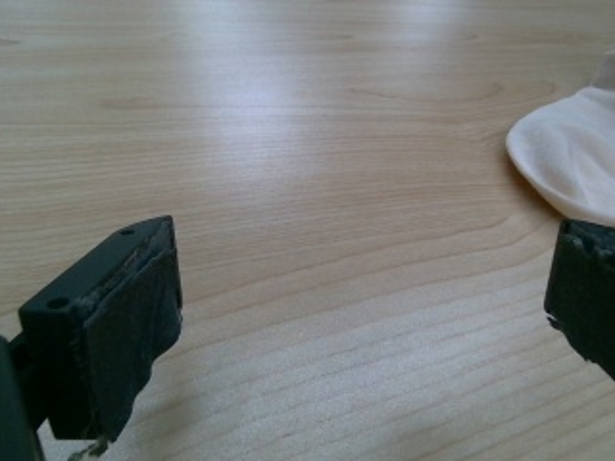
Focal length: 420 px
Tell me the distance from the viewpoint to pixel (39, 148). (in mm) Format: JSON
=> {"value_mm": 157}
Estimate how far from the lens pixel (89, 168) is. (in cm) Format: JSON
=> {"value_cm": 15.4}
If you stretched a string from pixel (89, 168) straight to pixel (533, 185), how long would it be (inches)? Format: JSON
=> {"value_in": 7.2}
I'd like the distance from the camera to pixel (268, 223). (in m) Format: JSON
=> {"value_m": 0.149}
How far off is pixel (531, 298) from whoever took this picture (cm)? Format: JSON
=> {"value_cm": 14.5}
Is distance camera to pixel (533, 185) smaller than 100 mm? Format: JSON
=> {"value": false}
